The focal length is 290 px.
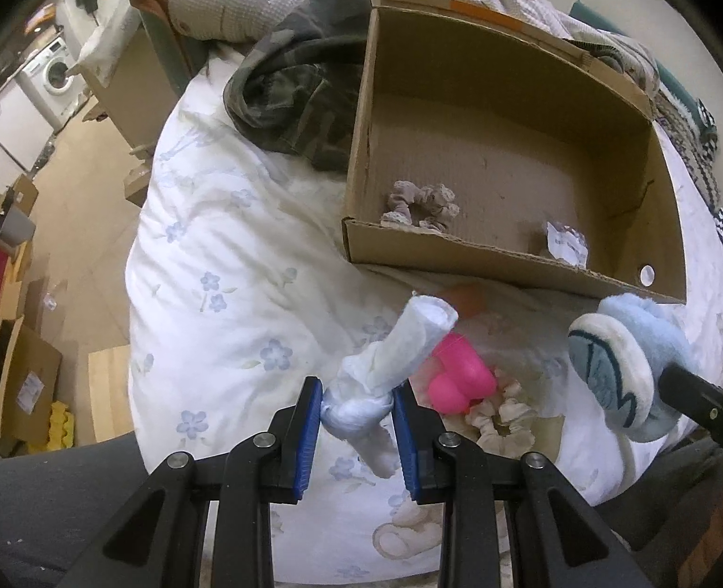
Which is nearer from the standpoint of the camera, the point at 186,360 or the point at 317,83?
the point at 186,360

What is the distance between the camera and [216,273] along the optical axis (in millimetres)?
198

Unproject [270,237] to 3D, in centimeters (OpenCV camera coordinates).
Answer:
(-6.7, -4.2, 20.7)

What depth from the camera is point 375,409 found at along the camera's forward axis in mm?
104

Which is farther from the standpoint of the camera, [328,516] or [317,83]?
[317,83]

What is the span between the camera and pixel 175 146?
0.812 ft

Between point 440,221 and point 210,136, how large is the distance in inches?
9.67

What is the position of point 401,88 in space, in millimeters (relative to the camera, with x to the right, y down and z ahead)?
(38, -192, 222)

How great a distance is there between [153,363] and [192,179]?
17.0cm

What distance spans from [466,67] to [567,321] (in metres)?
0.23

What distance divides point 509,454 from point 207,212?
28.5 cm

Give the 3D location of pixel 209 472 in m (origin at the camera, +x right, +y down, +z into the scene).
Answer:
(-0.042, 0.049, 0.062)

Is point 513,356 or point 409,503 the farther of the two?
point 513,356

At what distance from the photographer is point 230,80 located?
0.675 feet

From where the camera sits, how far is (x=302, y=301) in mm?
195

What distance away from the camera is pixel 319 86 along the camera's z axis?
0.685 feet

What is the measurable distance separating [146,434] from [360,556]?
0.581ft

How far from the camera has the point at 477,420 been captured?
16.5 centimetres

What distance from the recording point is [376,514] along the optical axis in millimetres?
149

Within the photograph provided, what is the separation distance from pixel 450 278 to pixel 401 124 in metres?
0.15

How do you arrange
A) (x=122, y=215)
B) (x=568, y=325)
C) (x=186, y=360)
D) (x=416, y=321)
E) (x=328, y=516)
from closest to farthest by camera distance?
(x=416, y=321) < (x=328, y=516) < (x=186, y=360) < (x=568, y=325) < (x=122, y=215)

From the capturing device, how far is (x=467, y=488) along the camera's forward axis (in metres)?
0.06

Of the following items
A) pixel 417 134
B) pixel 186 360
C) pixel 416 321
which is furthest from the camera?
pixel 417 134
